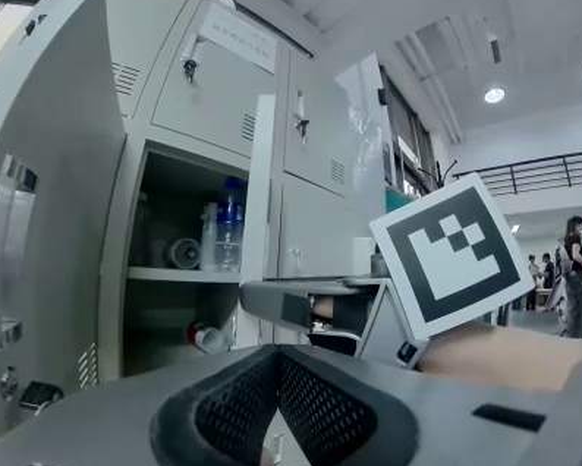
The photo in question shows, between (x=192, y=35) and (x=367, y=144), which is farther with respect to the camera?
(x=367, y=144)

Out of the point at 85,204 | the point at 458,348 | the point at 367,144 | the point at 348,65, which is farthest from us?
the point at 348,65

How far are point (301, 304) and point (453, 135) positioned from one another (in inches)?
285.08

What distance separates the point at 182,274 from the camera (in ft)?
1.074

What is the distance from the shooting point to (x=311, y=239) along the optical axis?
0.542m

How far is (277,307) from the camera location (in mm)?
153

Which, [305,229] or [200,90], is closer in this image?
[200,90]

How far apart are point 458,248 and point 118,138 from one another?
383 millimetres

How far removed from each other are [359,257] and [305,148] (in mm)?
359

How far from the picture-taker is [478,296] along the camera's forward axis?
0.083 m

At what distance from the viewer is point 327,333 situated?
136 millimetres

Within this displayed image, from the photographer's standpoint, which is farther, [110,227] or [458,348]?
[110,227]

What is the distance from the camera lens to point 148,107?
1.008 ft

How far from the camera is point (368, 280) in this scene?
4.52 inches

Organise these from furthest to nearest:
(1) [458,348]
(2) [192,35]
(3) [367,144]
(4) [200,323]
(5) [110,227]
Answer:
(3) [367,144] → (4) [200,323] → (2) [192,35] → (5) [110,227] → (1) [458,348]

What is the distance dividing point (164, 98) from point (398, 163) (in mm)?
3278

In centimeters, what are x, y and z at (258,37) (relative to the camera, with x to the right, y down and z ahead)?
(-8.0, -54.0, 48.7)

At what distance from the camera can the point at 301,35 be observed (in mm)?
1246

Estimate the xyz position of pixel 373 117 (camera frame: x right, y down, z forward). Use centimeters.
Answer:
(82.3, -113.9, 200.1)

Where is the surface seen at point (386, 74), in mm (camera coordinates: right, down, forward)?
(1888, -3084, 3617)

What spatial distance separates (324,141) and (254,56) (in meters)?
0.302

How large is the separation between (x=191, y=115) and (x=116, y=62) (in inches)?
6.80

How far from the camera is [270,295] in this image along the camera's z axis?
15.8 centimetres
